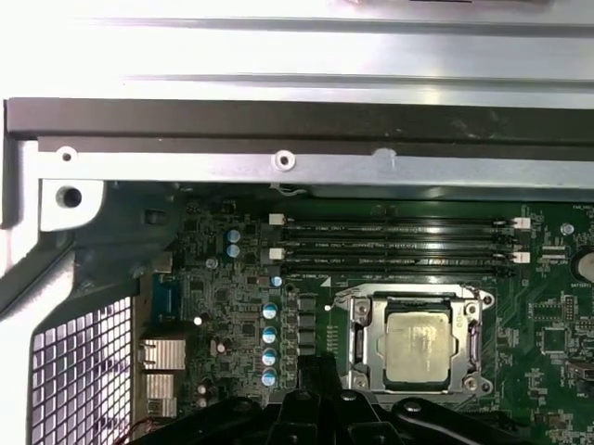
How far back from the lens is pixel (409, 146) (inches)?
~3.3 inches.

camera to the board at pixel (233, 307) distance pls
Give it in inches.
~9.1 inches.

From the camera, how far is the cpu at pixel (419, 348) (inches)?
~8.9 inches.

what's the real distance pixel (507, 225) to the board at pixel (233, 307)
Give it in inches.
~6.9 inches.

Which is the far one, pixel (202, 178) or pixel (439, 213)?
Pixel (439, 213).

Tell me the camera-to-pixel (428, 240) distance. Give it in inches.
~9.1 inches.

